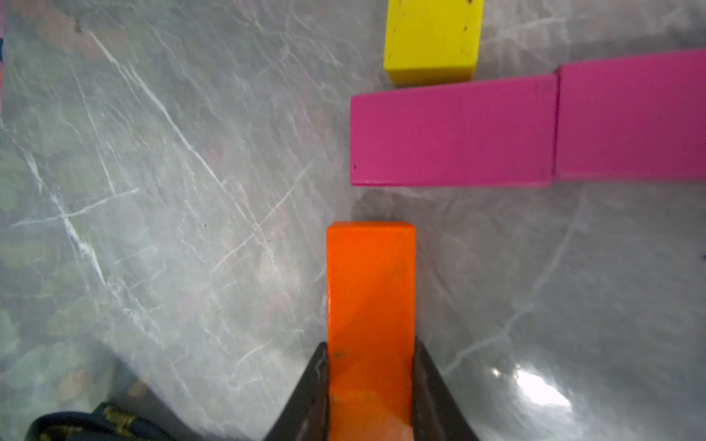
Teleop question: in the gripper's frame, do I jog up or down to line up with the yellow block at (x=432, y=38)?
Up.

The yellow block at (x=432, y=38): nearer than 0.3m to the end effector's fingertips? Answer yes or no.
Yes.

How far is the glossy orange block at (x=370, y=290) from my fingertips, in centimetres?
3.3cm.

